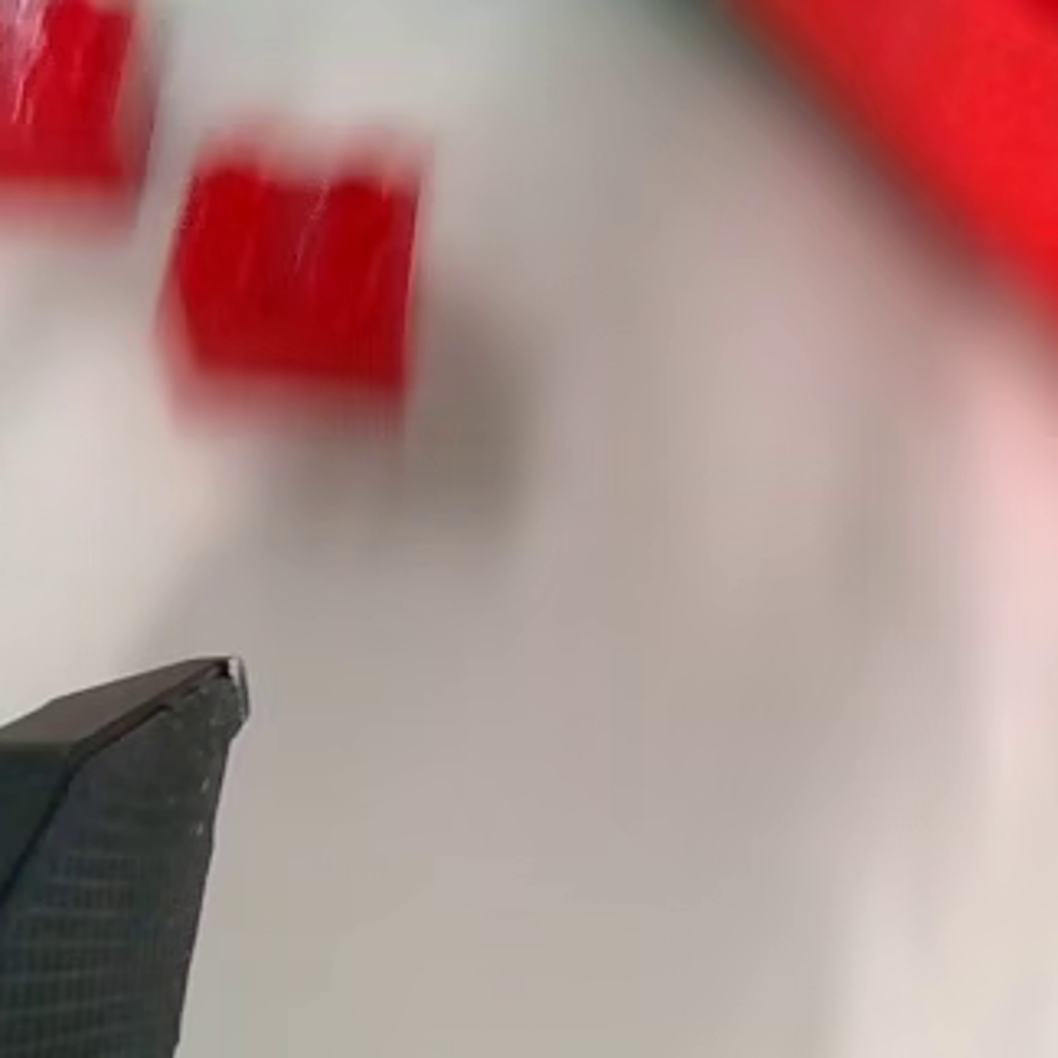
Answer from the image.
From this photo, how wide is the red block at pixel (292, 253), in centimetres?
3.2cm.
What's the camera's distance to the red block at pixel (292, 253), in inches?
6.9in.
